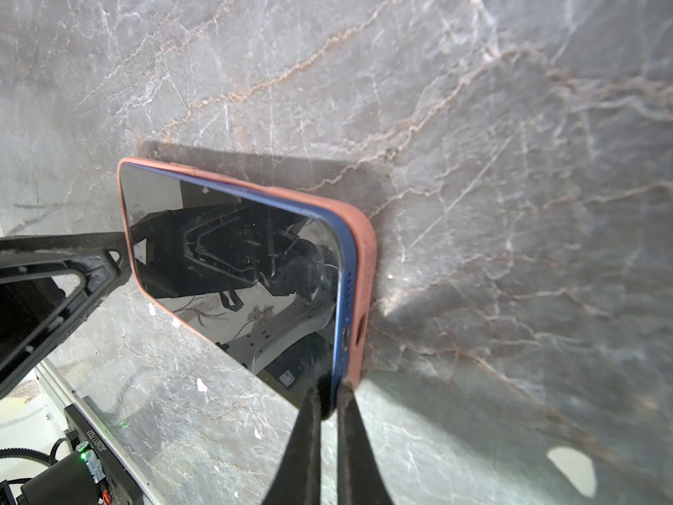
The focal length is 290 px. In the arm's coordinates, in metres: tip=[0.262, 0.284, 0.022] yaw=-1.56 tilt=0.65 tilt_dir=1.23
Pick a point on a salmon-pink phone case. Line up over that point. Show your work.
Salmon-pink phone case: at (358, 223)
Going straight down, the gripper lands at: (351, 374)
Error right in the picture ≈ 0.005 m
Error up in the picture ≈ 0.056 m
Picture right, in the arm's axes = (cos(yaw), sin(yaw)) = (cos(-1.56), sin(-1.56)) = (0.011, -1.000)
Picture up, in the arm's axes = (-sin(yaw), cos(yaw)) = (1.000, 0.011)
Move = error right · picture right + error up · picture up = 0.005 · (0.011, -1.000) + 0.056 · (1.000, 0.011) = (0.056, -0.004) m
New position = tip + move = (0.262, 0.284) + (0.056, -0.004) = (0.318, 0.280) m
Distance to move = √(0.056² + (-0.004)²) = 0.056 m
Already lined up (within 0.02 m)? 0.056 ≥ 0.02, so no
